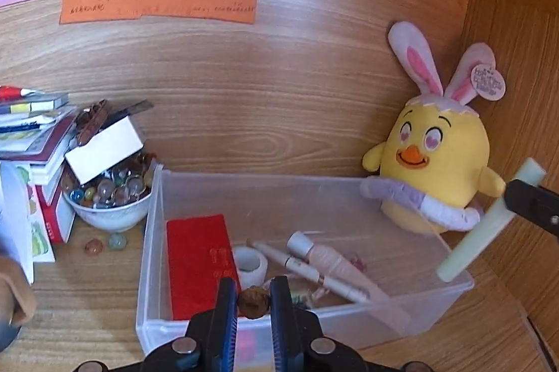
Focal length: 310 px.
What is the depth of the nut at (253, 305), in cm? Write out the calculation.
Physical size: about 1.4 cm
Endpoints: (252, 286), (255, 319)
Size in pixels = sqrt((255 - 252)^2 + (319 - 286)^2) = 33 px
Distance from the camera = focal length * physical size / size in pixels = 310 * 1.4 / 33 = 13.2 cm
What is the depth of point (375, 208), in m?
0.343
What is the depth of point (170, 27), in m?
0.270
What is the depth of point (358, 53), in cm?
33.5
